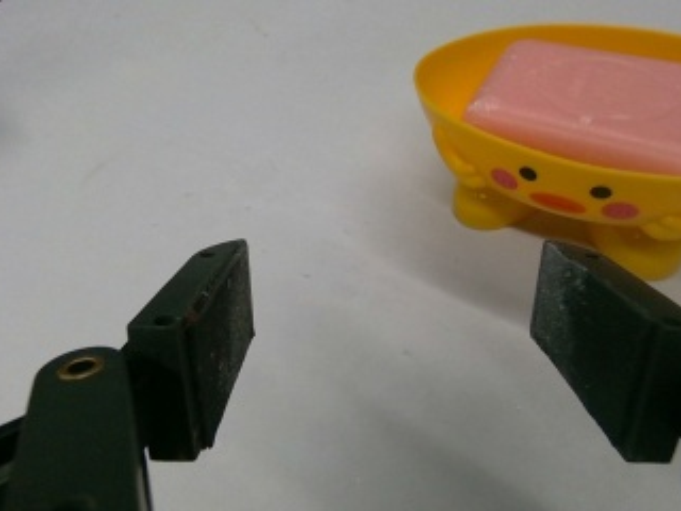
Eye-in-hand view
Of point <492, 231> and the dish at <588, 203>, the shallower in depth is the dish at <588, 203>.
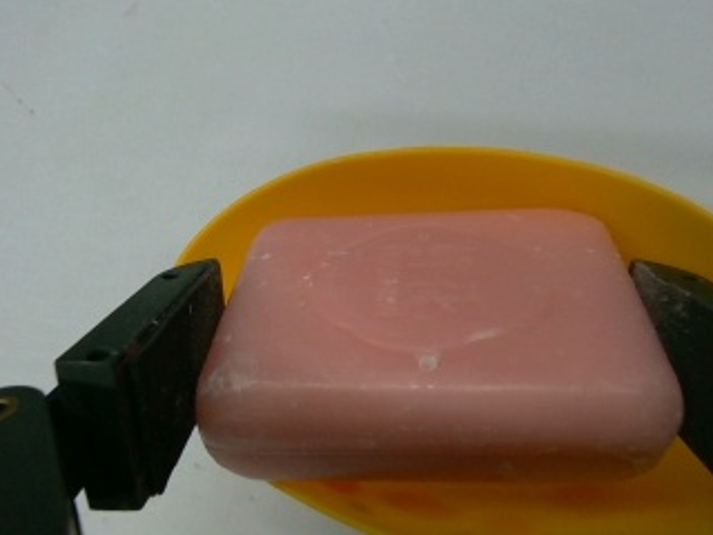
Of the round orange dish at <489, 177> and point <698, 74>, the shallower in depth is the round orange dish at <489, 177>.
